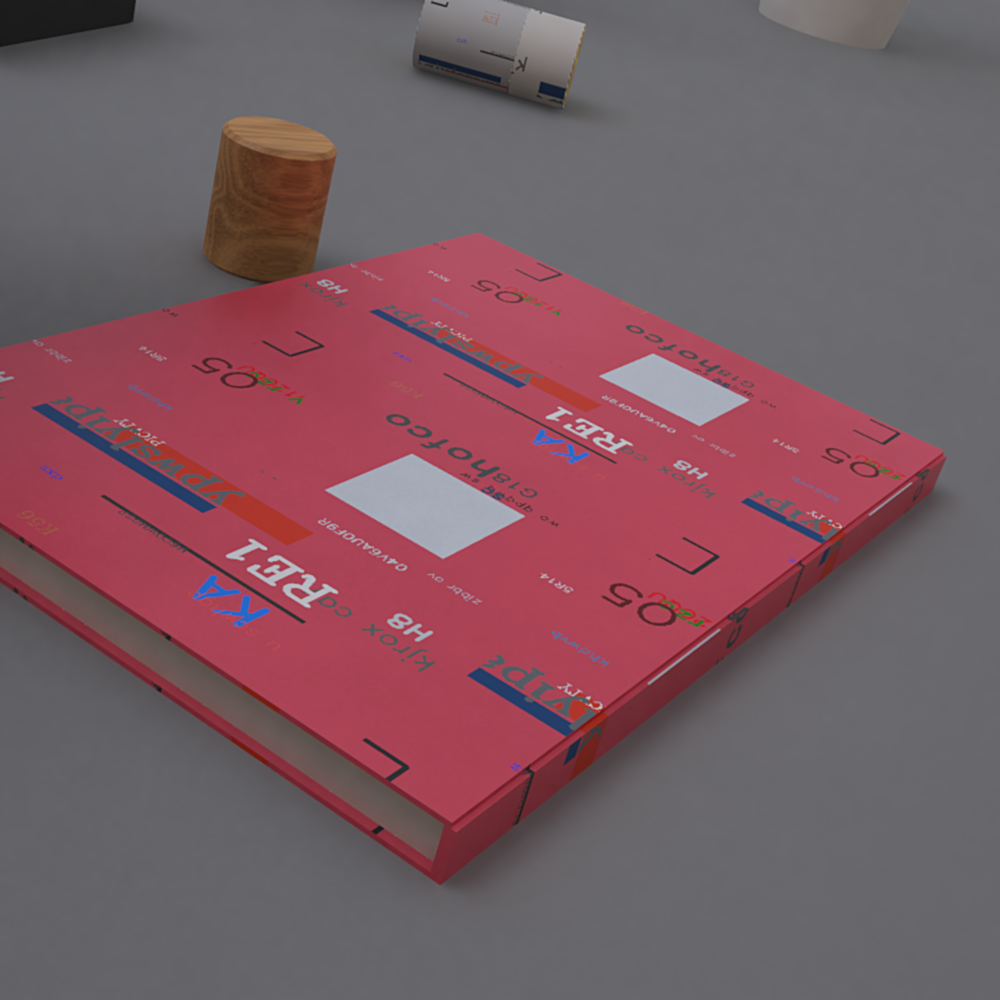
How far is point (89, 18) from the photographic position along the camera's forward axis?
54.3 cm

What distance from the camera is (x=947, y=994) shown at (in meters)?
0.221

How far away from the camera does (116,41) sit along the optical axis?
1.785 ft

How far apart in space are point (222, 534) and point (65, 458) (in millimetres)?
32

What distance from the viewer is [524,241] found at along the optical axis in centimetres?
46.4

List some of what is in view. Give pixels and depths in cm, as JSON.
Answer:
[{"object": "cylinder", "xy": [268, 199], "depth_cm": 37.5}]

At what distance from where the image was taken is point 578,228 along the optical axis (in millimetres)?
488

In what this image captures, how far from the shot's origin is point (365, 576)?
0.259 m

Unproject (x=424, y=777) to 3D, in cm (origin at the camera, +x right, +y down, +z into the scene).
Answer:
(-1.0, 3.8, 21.7)

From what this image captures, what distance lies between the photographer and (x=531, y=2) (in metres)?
0.797

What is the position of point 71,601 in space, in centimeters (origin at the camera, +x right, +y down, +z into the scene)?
(-6.7, 1.6, 24.6)

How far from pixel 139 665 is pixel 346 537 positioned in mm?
45

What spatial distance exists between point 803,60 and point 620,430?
570 mm

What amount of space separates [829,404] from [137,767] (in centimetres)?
21.4

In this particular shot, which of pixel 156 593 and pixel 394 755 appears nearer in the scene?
pixel 394 755

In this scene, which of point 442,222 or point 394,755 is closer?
point 394,755

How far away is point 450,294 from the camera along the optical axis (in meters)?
0.381

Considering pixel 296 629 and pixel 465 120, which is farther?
pixel 465 120
